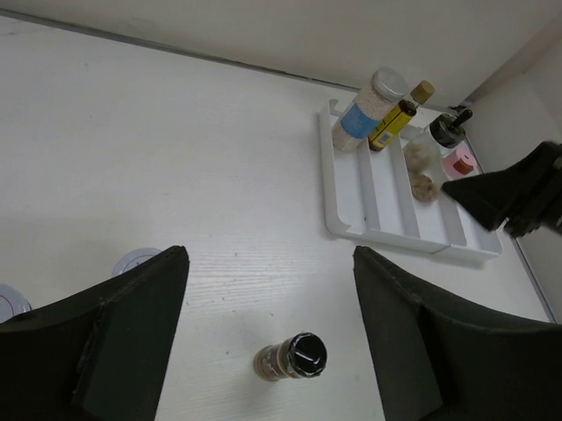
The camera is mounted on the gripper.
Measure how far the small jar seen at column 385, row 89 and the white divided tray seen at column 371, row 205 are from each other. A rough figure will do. about 18cm
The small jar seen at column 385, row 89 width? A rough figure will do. about 5cm
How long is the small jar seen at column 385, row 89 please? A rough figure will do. about 16cm
